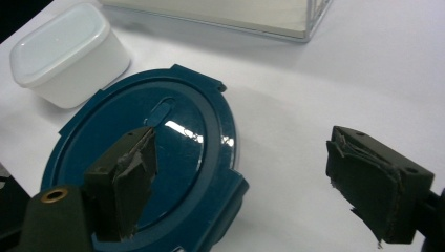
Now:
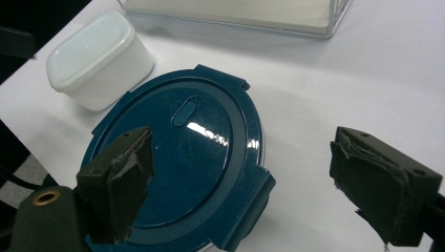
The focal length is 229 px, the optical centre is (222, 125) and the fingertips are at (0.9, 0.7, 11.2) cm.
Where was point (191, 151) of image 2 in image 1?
[164, 153]
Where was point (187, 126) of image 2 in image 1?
[161, 127]
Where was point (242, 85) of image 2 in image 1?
[219, 87]
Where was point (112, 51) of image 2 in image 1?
[85, 46]
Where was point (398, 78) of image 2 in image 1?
[369, 84]
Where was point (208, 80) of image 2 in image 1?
[184, 80]
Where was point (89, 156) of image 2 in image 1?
[55, 157]
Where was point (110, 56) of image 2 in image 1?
[82, 51]
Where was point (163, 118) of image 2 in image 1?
[136, 118]
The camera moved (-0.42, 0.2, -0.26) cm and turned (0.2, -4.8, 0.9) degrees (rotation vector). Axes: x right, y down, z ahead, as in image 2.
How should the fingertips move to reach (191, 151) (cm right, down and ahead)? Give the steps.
Match in image 1: (164, 153)
Lens distortion: small
Without the rotation = (164, 153) rotated by (-0.2, 4.8, -0.9) degrees = (184, 154)
Shift in x = 184 - 191 = -7 px, too small to triangulate
Depth ≈ 15.3 cm
Right of the camera = (x - centre x) * depth / focal length = (191 - 222) * 15.3 / 229 = -2.1 cm
Down from the camera = (y - centre y) * depth / focal length = (151 - 125) * 15.3 / 229 = 1.7 cm
From the fingertips = (right, down, depth) - fingertips = (-2.1, 1.7, 15.3) - (0.9, 0.7, 11.2) = (-3.0, 1.0, 4.1) cm
Between the fingers? no
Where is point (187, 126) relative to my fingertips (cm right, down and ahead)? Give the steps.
Match in image 1: (161, 127)
Lens distortion: small
Without the rotation = (161, 127) rotated by (-0.2, 4.8, -0.9) degrees = (181, 129)
Shift in x = 181 - 187 = -6 px, too small to triangulate
Depth ≈ 16.5 cm
Right of the camera = (x - centre x) * depth / focal length = (187 - 222) * 16.5 / 229 = -2.5 cm
Down from the camera = (y - centre y) * depth / focal length = (126 - 125) * 16.5 / 229 = 0.1 cm
From the fingertips = (right, down, depth) - fingertips = (-2.5, 0.1, 16.5) - (0.9, 0.7, 11.2) = (-3.4, -0.6, 5.3) cm
Between the fingers? no
